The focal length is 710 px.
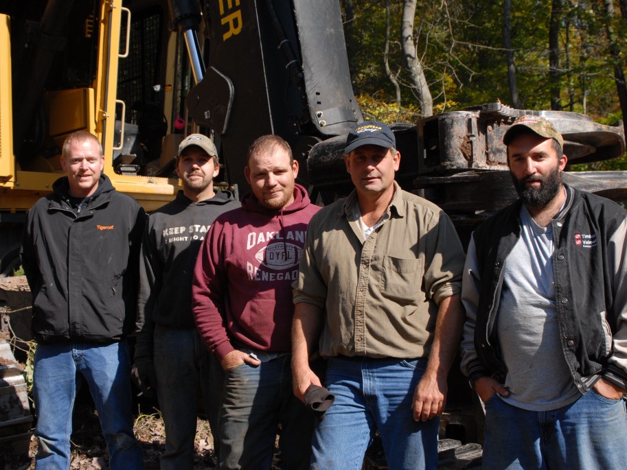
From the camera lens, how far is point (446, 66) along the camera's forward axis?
1806cm

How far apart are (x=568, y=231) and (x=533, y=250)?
14 cm

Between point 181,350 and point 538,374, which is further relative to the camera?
point 181,350

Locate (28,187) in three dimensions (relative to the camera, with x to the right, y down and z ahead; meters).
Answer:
(-2.23, -0.37, 5.56)

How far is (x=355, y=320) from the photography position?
269cm

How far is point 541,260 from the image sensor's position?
250cm

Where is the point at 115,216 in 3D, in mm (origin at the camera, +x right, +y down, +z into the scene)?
(-1021, -95, 3660)

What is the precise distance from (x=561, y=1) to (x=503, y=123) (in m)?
10.6

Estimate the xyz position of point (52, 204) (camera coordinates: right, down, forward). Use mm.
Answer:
(-1322, -153, 3601)

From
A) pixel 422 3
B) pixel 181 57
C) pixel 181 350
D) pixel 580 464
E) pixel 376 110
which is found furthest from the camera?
pixel 422 3

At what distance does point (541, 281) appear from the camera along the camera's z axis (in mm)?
2479

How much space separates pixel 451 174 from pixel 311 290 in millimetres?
1101

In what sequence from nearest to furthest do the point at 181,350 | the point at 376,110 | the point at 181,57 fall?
the point at 181,350 < the point at 181,57 < the point at 376,110

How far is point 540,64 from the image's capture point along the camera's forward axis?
17.3m

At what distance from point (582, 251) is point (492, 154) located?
1.24m

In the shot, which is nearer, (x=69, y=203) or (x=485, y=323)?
(x=485, y=323)

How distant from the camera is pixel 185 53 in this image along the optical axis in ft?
22.7

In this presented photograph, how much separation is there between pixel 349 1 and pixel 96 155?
17001 mm

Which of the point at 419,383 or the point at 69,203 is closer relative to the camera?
the point at 419,383

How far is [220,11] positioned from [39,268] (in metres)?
2.28

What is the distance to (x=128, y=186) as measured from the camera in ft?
19.5

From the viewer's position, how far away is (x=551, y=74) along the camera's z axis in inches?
588

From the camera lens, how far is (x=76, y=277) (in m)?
3.50
